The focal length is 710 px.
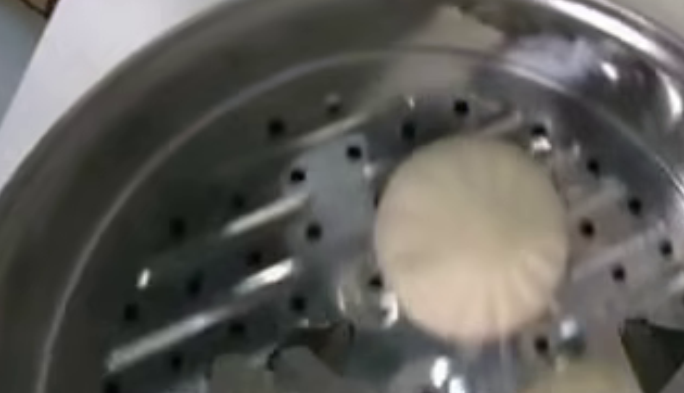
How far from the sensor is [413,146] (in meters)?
0.295

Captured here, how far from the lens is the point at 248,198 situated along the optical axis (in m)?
0.293

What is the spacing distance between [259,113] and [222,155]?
0.022 meters

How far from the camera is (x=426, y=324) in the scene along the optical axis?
265 mm

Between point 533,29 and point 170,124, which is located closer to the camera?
point 533,29

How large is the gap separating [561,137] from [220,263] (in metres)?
0.148

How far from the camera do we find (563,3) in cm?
23.2

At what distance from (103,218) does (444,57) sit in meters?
0.144

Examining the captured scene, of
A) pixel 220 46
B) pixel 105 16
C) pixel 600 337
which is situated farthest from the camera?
pixel 105 16

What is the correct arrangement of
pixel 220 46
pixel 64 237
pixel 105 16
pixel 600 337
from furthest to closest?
pixel 105 16 → pixel 600 337 → pixel 64 237 → pixel 220 46

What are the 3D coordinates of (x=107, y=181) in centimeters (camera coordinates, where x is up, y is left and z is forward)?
(0.6, 8.1, 26.5)

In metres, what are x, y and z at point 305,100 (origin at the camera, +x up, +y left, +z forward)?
(0.039, 0.014, 0.296)

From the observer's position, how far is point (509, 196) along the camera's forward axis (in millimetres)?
249

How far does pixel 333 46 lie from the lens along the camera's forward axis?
278 mm

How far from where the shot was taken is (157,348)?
0.284 meters

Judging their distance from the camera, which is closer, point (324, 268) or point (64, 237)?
point (64, 237)

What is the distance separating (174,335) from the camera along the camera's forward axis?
28.4cm

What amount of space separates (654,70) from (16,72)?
35.95 inches

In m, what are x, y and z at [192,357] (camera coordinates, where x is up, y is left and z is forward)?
(-0.060, 0.055, 0.283)

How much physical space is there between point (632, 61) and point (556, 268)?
0.079 meters

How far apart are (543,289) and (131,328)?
15.5 cm

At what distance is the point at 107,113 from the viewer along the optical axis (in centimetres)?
22.8
